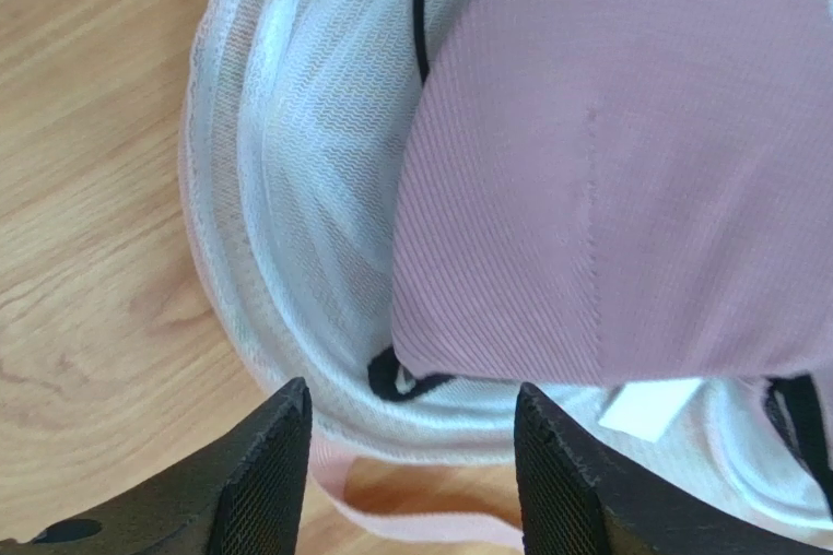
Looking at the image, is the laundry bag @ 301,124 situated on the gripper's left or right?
left
